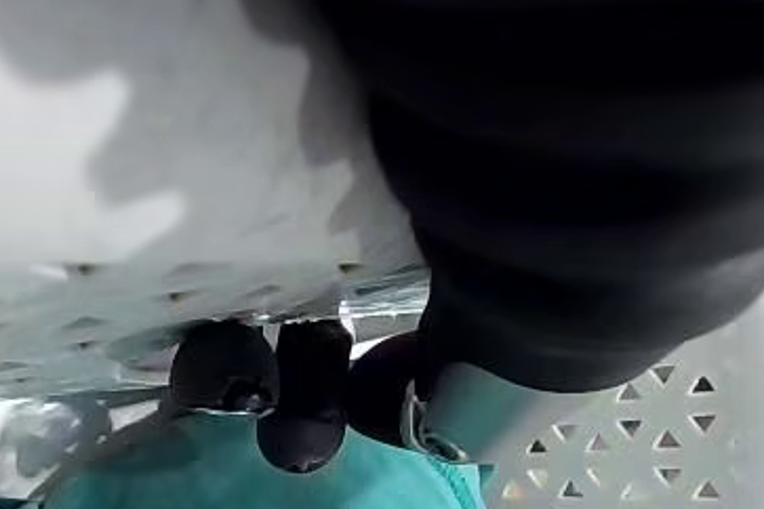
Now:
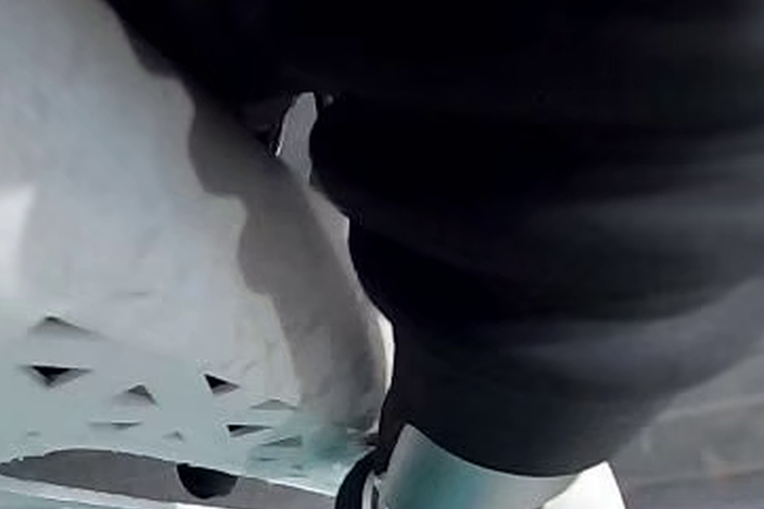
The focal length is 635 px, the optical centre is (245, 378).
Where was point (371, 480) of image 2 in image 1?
on the gripper
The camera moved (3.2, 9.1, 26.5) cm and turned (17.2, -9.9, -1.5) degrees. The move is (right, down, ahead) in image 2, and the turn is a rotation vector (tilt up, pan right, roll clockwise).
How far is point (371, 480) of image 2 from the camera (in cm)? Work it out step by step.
Same point in image 1: it moves with the camera, so can't triangulate
Depth by eye ≈ 10.1 cm
